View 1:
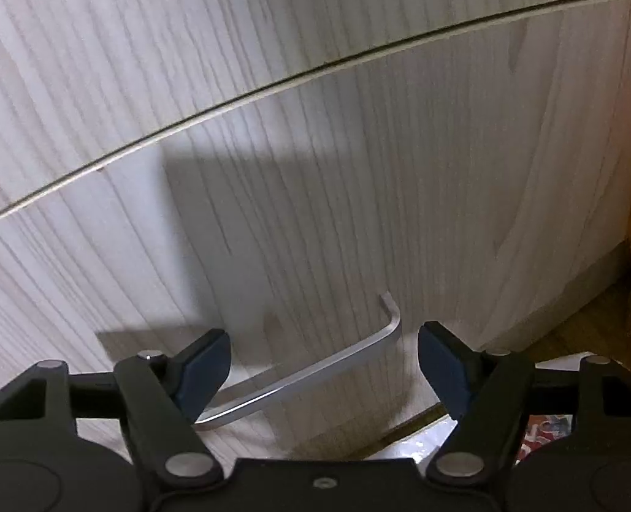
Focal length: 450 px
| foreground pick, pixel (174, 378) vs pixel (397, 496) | Pixel (397, 496) |
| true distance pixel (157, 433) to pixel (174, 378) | 2.9 centimeters |
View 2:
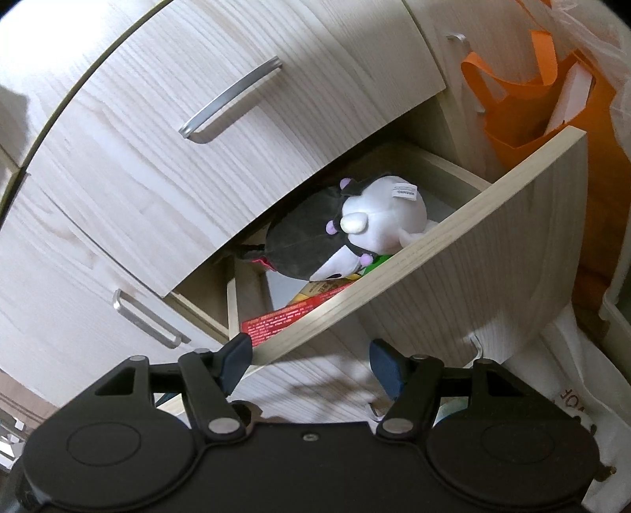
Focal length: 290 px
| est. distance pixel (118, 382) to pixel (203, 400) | 3.4 centimeters |
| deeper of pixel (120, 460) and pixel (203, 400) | Pixel (203, 400) |
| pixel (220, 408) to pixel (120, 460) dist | 2.8 centimeters |
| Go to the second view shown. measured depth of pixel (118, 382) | 7.0 centimeters |
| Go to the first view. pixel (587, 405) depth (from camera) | 6.6 centimeters |
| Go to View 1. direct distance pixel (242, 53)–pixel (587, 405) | 12.5 centimeters |
